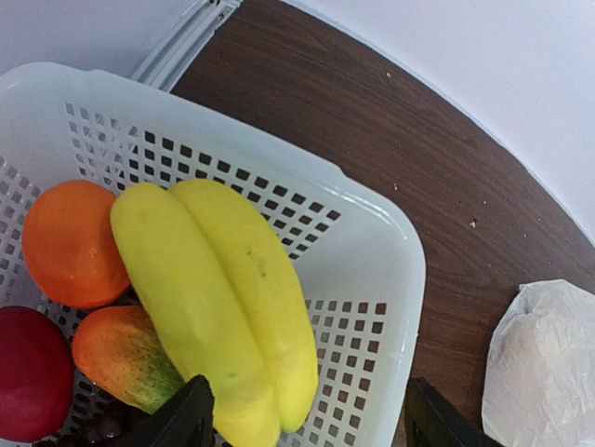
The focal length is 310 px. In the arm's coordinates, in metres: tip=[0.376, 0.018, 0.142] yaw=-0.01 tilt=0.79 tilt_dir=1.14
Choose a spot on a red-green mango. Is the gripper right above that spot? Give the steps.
Red-green mango: at (121, 359)
Where the gripper would land: (274, 375)
Offset right in the picture ≈ -0.074 m
Offset up in the picture ≈ -0.002 m
Picture right, in the arm's axes = (cos(yaw), sin(yaw)) = (cos(-0.01), sin(-0.01)) = (1.000, -0.010)
Picture up, in the arm's axes = (-sin(yaw), cos(yaw)) = (0.010, 1.000)
Move = offset right × picture right + offset up × picture up = -0.074 × (1.000, -0.010) + (-0.002) × (0.010, 1.000) = (-0.074, -0.001) m
Target = tip + move = (0.376, 0.018) + (-0.074, -0.001) = (0.302, 0.017) m
Length of the move = √((-0.074)² + (-0.001)²) = 0.074 m
Lined up (within 0.02 m)? 0.074 ≥ 0.02, so no
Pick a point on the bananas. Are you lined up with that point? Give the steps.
Bananas: at (218, 298)
Where the gripper would land: (274, 375)
Offset right in the picture ≈ -0.026 m
Offset up in the picture ≈ 0.033 m
Picture right, in the arm's axes = (cos(yaw), sin(yaw)) = (cos(-0.01), sin(-0.01)) = (1.000, -0.010)
Picture up, in the arm's axes = (-sin(yaw), cos(yaw)) = (0.010, 1.000)
Move = offset right × picture right + offset up × picture up = -0.026 × (1.000, -0.010) + 0.033 × (0.010, 1.000) = (-0.026, 0.033) m
Target = tip + move = (0.376, 0.018) + (-0.026, 0.033) = (0.350, 0.051) m
Length of the move = √((-0.026)² + 0.033²) = 0.042 m
Lined up (within 0.02 m)? 0.042 ≥ 0.02, so no
